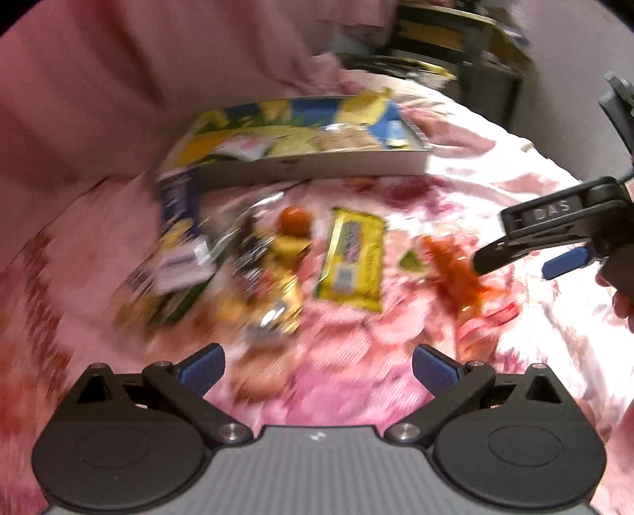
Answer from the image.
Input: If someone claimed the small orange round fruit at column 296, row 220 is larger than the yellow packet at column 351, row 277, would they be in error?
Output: yes
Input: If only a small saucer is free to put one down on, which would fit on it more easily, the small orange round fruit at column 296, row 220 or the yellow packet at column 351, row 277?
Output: the small orange round fruit
